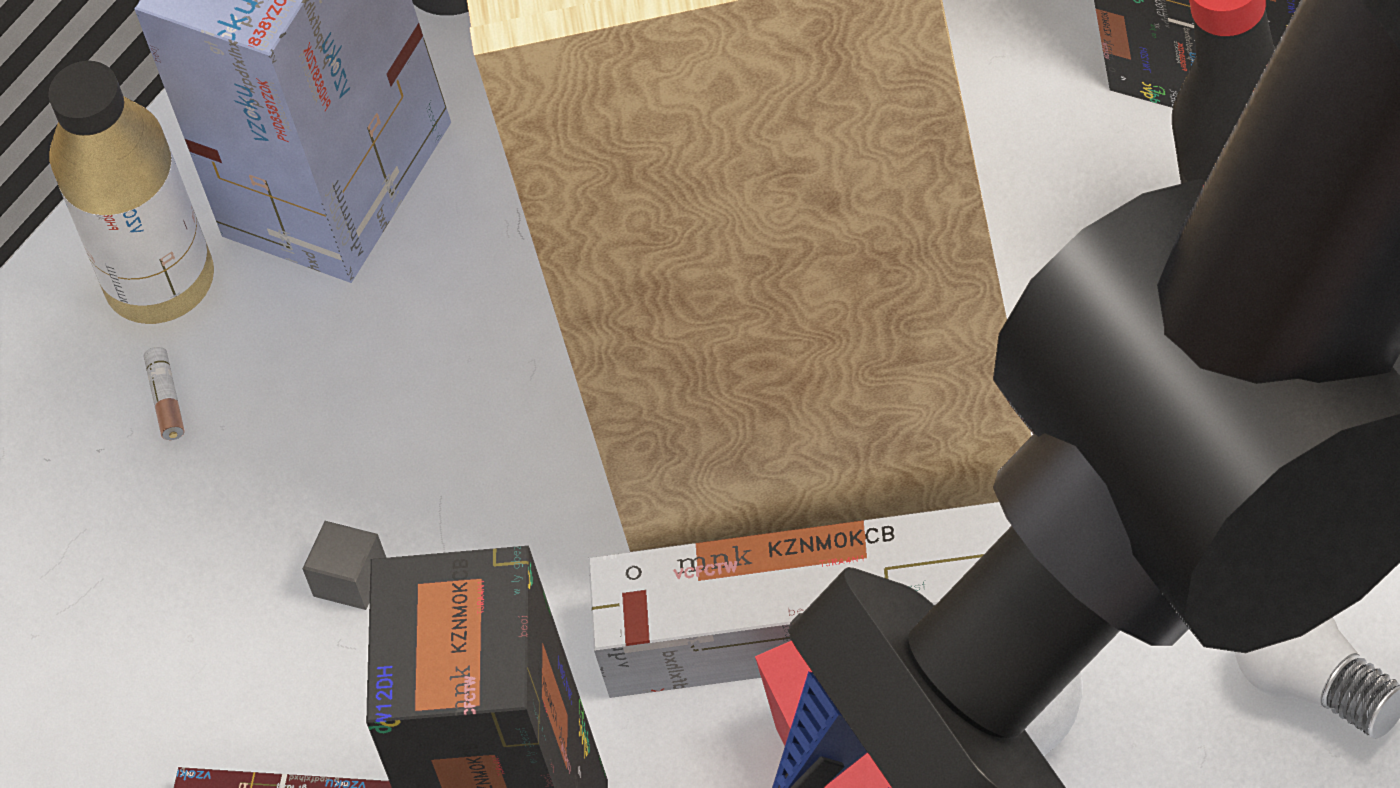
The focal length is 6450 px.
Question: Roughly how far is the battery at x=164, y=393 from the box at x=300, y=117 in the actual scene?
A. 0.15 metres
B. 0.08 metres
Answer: A

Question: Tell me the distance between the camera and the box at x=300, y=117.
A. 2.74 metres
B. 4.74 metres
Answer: A

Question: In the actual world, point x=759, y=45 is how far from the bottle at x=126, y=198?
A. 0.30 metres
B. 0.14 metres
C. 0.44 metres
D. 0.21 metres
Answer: C

